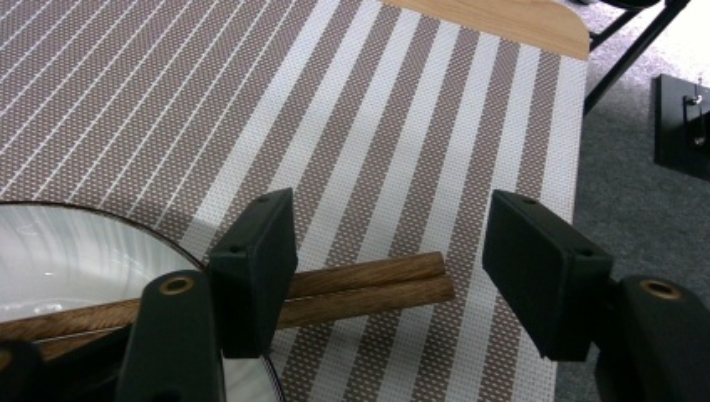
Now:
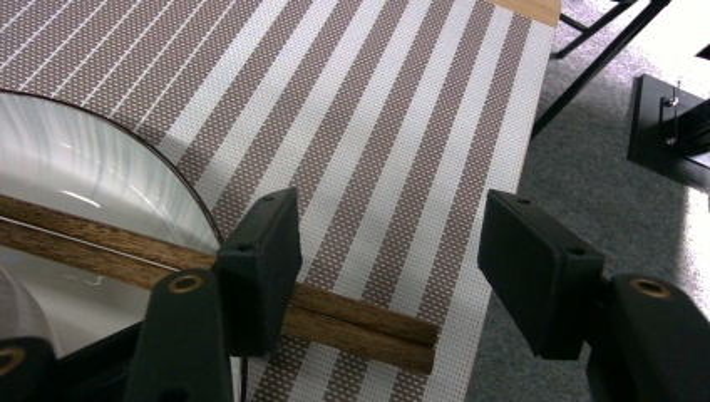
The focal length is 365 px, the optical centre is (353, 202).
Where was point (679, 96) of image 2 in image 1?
[702, 93]
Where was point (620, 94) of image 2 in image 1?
[639, 97]
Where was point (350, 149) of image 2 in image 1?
[386, 216]
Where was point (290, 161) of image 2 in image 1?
[324, 235]
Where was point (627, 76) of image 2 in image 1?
[644, 77]
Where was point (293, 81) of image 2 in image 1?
[320, 146]
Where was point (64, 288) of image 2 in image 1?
out of view
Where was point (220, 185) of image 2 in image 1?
hidden
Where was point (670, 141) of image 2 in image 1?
[699, 141]
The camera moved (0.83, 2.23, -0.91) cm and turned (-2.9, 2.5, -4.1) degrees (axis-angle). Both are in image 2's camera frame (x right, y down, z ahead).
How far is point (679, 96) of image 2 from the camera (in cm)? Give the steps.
In image 1: (702, 93)
Lens distortion: small
Without the rotation = (702, 93) rotated by (2.9, -2.5, 4.1) degrees = (685, 102)
Disparity in x = 685 − 679 = 6 px, too small to triangulate
Depth by eye ≈ 108.0 cm
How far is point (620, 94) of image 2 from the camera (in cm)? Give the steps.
In image 1: (639, 97)
Lens distortion: small
Without the rotation = (639, 97) rotated by (2.9, -2.5, 4.1) degrees = (625, 100)
Disparity in y = 100 − 94 = 6 px, too small to triangulate
Depth by eye ≈ 106.7 cm
